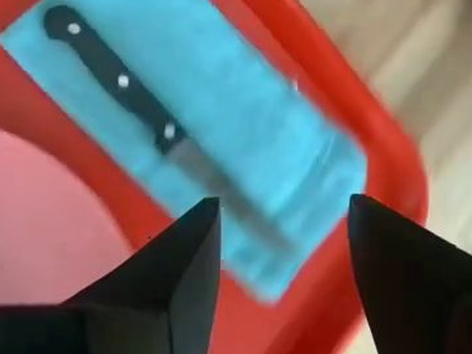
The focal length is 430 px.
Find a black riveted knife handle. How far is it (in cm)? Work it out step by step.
Location: (70, 29)
Opposite edges: (49, 9), (177, 142)
Apparent span = √((177 − 49)² + (142 − 9)²) = 185 px
Physical span ≈ 10.7 cm
Distance from the camera = focal length × physical span / apparent span = 430 × 10.7 / 185 = 24.9 cm
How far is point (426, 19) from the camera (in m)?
0.353
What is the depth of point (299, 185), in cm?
29.2
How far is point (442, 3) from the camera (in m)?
0.359
